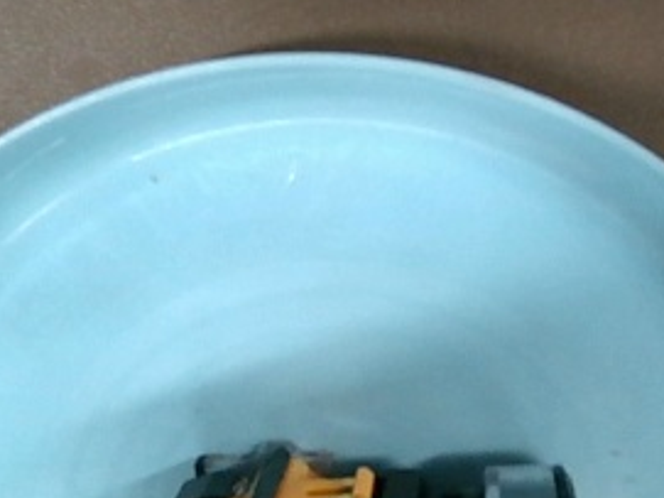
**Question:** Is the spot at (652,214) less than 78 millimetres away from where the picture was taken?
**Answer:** No

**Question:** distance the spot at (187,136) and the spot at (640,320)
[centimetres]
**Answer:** 7.9 centimetres

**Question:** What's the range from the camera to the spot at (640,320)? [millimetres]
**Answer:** 155 millimetres

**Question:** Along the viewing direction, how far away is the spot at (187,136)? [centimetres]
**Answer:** 15.1 centimetres

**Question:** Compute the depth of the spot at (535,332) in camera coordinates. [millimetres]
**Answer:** 159 millimetres

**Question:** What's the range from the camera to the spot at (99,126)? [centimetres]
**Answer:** 14.6 centimetres

